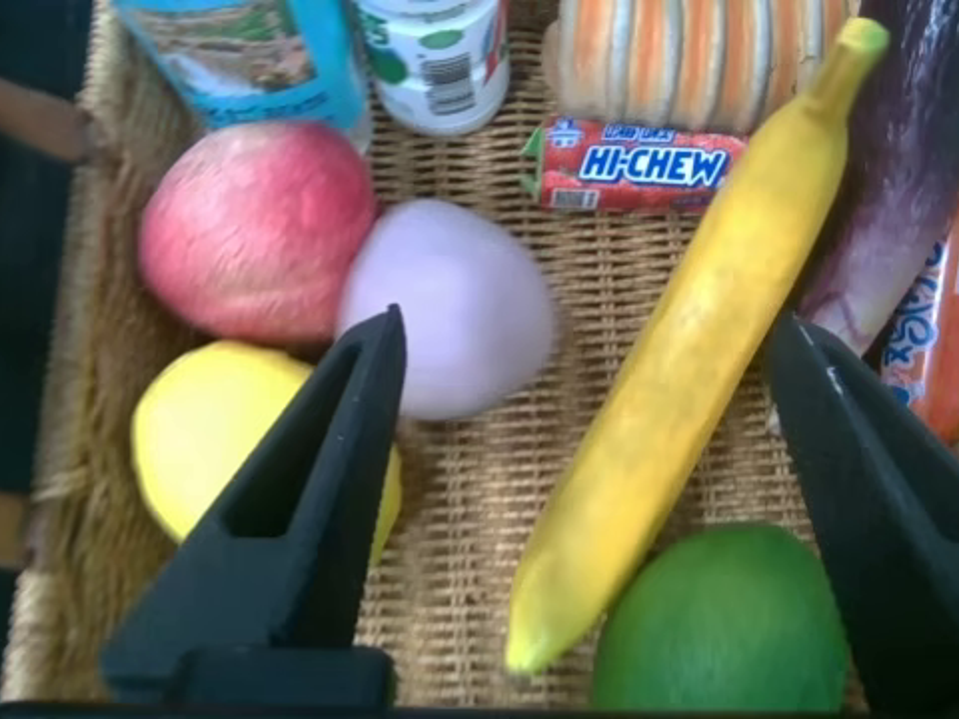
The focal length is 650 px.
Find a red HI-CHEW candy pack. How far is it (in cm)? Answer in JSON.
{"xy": [640, 164], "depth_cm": 22.8}
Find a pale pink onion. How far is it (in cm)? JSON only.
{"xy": [452, 310], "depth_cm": 18.0}
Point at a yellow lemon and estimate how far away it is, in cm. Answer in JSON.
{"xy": [230, 432], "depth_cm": 16.5}
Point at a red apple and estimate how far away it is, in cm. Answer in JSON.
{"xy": [260, 228], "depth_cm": 17.0}
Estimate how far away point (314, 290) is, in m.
0.181
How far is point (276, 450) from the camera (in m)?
0.089
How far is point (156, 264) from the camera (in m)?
0.174
